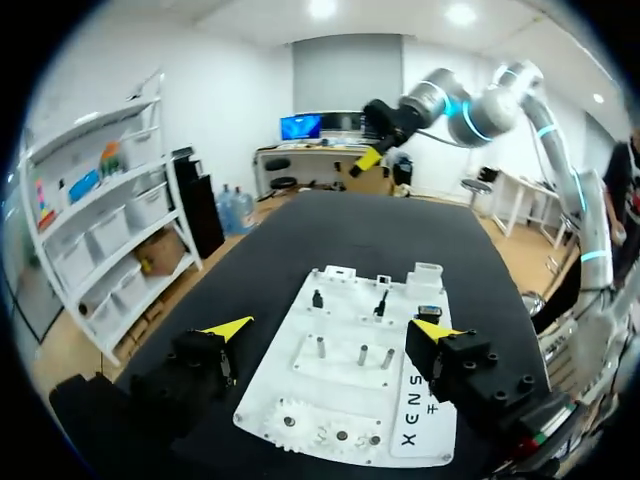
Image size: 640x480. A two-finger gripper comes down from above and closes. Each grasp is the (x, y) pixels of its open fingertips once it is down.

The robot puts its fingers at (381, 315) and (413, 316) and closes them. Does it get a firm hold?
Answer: No

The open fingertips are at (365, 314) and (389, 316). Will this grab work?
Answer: Yes

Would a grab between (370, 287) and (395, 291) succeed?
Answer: Yes

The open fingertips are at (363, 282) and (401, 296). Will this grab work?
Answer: No

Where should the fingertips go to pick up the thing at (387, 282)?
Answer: [[368, 284], [397, 290]]

